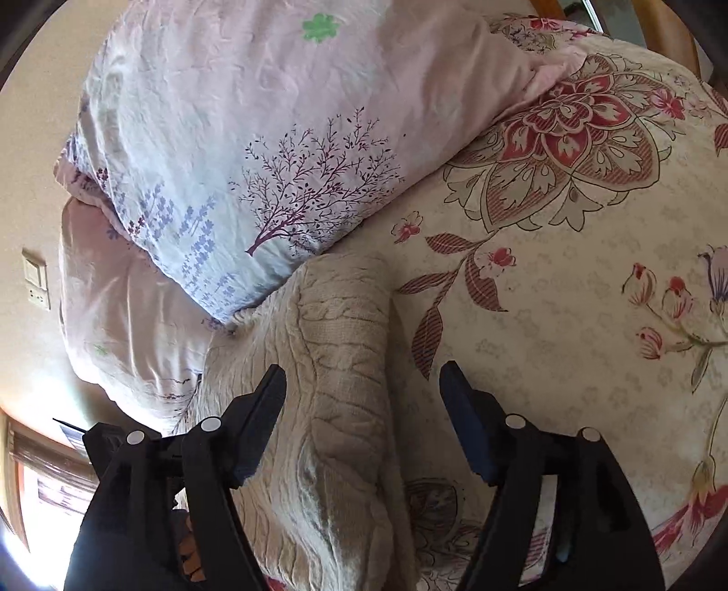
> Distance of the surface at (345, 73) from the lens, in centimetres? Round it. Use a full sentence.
The camera sees the surface at (345, 73) at a depth of 12 cm.
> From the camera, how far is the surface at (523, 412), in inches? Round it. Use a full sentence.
The camera sees the surface at (523, 412) at a depth of 4 in.
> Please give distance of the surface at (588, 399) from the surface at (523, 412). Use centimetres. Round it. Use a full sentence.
The surface at (523, 412) lies at a distance from the surface at (588, 399) of about 3 cm.
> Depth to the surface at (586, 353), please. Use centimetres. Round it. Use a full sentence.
Along the camera's viewing axis, the surface at (586, 353) is 8 cm out.
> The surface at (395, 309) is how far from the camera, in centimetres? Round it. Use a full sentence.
The depth of the surface at (395, 309) is 17 cm.
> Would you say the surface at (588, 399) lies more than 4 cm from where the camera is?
Yes
